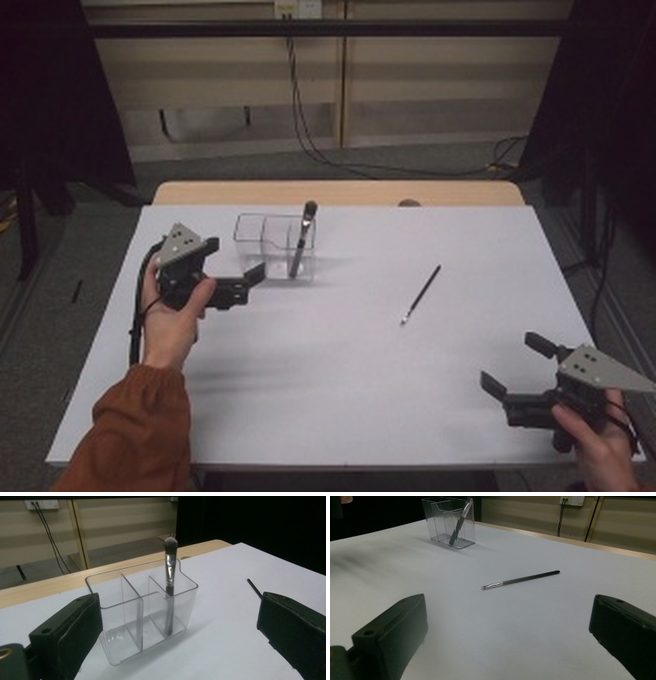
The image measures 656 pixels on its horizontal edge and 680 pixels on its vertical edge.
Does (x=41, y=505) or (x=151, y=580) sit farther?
(x=41, y=505)

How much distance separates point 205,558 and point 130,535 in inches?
49.25

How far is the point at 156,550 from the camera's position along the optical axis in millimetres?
2072

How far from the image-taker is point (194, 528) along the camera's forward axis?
1.443 metres

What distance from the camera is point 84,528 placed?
4.241ft

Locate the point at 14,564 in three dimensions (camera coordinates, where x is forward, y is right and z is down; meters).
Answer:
(1.093, -0.984, -0.155)

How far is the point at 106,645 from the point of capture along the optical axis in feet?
0.609

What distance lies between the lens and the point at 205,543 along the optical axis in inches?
25.35

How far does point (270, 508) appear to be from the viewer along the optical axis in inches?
38.79

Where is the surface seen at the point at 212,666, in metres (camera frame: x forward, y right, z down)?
(0.221, 0.066, 0.105)

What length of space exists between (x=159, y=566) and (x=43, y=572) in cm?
166.5

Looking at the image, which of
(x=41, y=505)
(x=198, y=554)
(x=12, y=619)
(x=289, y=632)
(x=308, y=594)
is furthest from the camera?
(x=41, y=505)

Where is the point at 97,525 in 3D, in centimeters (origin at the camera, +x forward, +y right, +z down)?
(133.6, -52.5, -51.1)

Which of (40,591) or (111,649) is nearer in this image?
(111,649)

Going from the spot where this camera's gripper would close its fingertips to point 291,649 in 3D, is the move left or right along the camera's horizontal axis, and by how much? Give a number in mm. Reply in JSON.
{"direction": "right", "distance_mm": 47}

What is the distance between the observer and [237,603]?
1.085ft

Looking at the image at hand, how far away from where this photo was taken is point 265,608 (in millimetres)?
87

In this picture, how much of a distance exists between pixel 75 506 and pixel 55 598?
113.7 centimetres

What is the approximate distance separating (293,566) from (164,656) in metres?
0.494

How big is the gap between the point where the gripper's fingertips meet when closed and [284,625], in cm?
6.0

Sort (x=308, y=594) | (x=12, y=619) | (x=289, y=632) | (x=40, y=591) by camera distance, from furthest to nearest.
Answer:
(x=308, y=594), (x=40, y=591), (x=12, y=619), (x=289, y=632)

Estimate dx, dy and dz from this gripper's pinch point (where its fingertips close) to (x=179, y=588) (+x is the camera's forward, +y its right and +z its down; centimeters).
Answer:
(12.9, 1.4, -0.7)

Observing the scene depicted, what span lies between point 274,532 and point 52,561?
6.169 ft

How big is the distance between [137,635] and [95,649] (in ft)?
0.235

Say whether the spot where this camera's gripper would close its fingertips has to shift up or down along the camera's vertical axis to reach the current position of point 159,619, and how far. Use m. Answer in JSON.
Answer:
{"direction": "down", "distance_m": 0.032}

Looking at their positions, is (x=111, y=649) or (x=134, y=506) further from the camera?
(x=134, y=506)

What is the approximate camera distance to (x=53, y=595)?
11.92 inches
